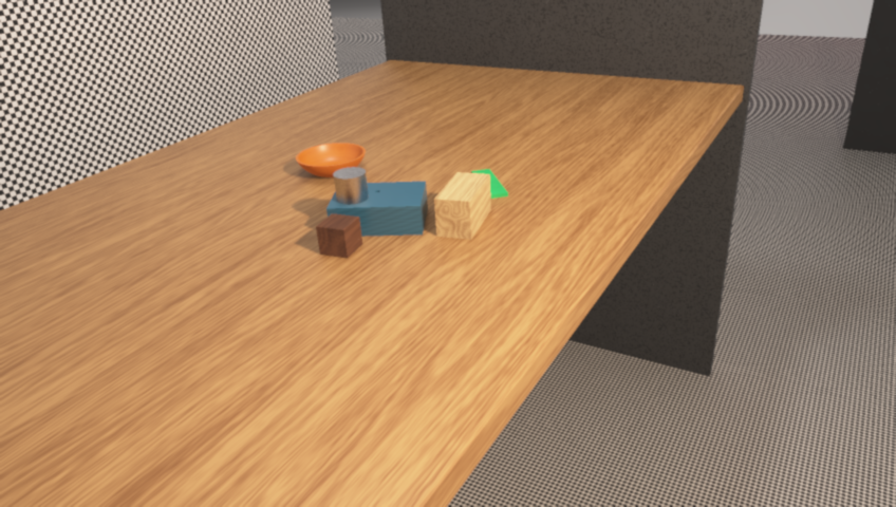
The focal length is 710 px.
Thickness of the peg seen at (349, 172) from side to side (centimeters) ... 3.7
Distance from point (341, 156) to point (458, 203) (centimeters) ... 31.7
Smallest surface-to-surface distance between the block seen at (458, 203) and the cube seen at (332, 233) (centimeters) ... 8.3
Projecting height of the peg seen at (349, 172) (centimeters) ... 3.1
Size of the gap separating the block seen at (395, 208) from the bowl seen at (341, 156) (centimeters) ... 9.6
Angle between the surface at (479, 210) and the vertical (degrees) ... 0
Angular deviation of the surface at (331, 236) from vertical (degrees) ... 0
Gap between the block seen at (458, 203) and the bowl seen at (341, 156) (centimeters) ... 18.1
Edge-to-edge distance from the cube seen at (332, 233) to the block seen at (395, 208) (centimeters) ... 1.0
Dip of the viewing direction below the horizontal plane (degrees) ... 27
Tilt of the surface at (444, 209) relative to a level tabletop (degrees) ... 90
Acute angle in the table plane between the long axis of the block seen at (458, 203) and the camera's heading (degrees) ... 20
